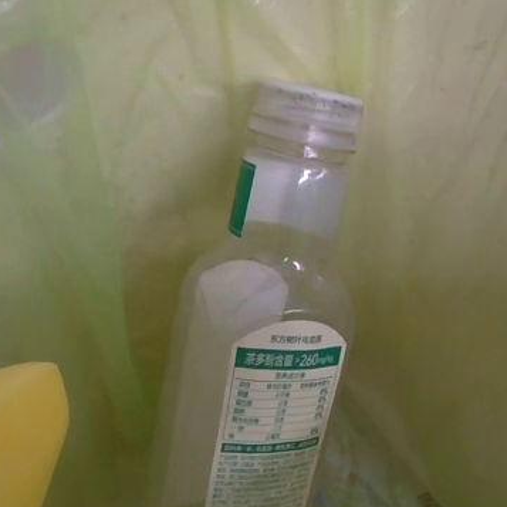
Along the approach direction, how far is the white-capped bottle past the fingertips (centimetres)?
7.2
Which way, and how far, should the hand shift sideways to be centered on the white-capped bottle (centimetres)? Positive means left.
1.8
